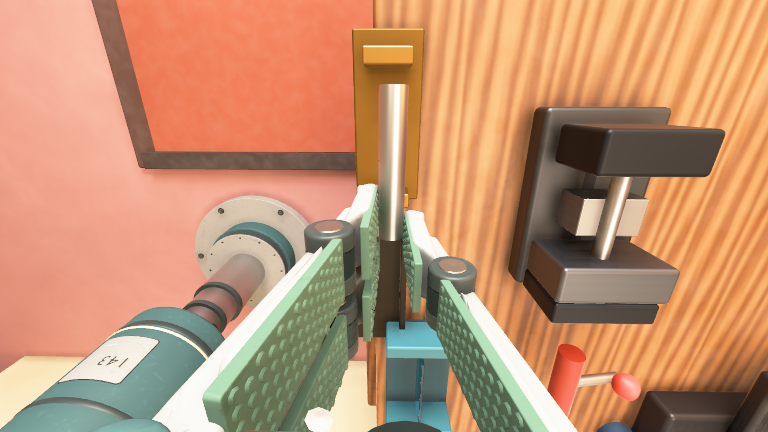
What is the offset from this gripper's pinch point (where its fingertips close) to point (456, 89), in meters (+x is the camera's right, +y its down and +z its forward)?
(0.094, -0.188, 0.231)

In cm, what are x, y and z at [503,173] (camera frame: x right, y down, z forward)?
(17.8, -6.3, 44.5)

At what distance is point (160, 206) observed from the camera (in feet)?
4.35

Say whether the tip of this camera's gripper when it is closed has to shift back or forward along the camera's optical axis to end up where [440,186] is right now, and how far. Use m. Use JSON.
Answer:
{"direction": "forward", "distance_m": 0.279}

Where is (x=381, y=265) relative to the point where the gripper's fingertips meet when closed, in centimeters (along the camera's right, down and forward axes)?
(-0.8, 6.5, 31.5)

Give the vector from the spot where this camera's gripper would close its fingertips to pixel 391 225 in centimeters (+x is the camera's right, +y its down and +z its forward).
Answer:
(0.0, -1.1, 0.5)

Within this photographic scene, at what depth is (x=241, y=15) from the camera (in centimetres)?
103.7

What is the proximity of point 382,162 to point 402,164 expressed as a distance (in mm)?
11

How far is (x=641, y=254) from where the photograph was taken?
389 mm

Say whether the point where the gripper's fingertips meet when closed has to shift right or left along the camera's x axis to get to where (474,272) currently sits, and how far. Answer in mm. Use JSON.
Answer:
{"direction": "right", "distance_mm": 32}

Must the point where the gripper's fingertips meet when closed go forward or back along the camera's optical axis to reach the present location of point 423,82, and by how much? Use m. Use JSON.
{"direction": "forward", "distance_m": 0.229}

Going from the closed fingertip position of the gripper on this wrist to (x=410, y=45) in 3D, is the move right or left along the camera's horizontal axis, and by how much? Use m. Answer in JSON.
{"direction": "right", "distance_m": 0.026}

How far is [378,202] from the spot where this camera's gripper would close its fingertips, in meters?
0.03

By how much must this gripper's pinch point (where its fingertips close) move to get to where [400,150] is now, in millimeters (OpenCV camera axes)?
(5, -53, -10)

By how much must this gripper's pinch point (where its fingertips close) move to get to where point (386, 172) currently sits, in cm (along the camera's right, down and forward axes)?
(-0.3, -4.1, -0.6)

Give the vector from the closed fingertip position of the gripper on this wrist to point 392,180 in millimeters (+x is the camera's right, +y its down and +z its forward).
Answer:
(1, -37, -5)

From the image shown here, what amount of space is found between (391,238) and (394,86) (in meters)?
0.09

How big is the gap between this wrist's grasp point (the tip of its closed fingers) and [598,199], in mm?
321

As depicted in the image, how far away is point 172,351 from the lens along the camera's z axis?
697 mm
